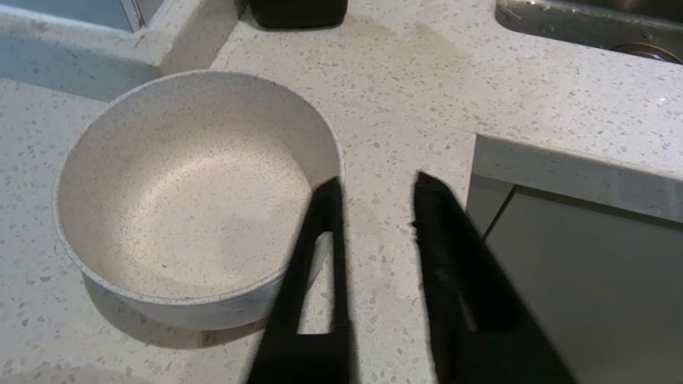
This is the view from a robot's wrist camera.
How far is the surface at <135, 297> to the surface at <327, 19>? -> Approx. 23.2 centimetres
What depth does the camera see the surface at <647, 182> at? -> Approx. 28.0 centimetres
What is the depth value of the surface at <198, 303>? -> Approx. 17.0 centimetres
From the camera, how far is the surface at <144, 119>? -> Approx. 22.5 centimetres
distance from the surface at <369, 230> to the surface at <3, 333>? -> Approx. 17.9 centimetres
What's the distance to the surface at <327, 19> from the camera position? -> Approx. 32.8 centimetres
